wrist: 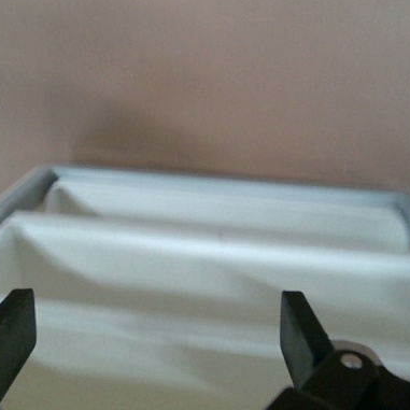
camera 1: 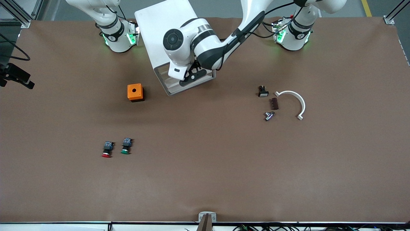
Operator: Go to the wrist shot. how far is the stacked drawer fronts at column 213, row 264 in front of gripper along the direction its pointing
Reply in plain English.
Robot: Along the tool axis, the stacked drawer fronts at column 213, row 264 sits beyond the tool tip by 78 millimeters.
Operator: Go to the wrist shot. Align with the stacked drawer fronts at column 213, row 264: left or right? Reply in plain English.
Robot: In the photo, the stacked drawer fronts at column 213, row 264 is found to the right of the gripper.
